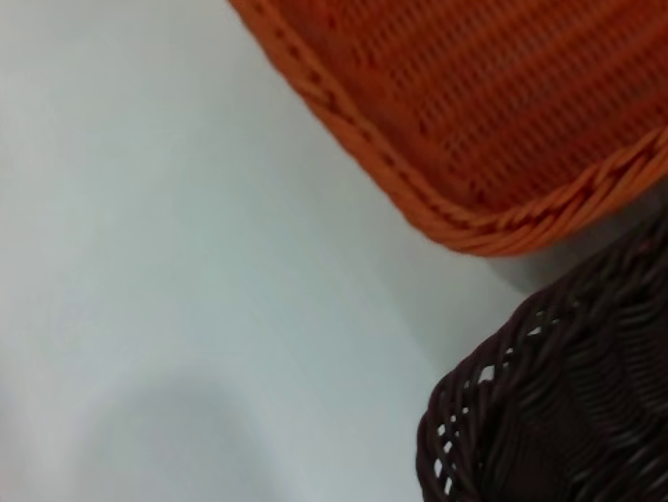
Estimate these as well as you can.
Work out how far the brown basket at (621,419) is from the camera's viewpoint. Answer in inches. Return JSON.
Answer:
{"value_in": 12.0}
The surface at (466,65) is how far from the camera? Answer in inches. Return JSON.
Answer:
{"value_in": 15.1}
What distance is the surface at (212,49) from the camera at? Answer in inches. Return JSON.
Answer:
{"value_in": 16.7}
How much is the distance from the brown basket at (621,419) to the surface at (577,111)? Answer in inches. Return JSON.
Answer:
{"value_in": 5.3}
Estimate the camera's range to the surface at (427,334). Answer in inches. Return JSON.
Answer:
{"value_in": 13.9}
